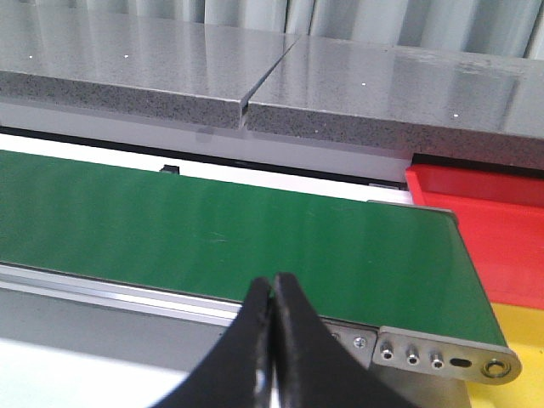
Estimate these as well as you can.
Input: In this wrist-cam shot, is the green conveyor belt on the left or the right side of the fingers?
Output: right
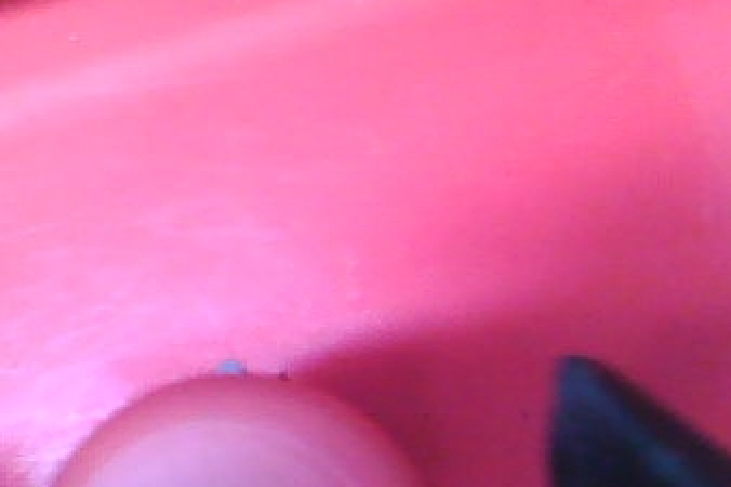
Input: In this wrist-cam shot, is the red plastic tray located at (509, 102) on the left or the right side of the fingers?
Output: right
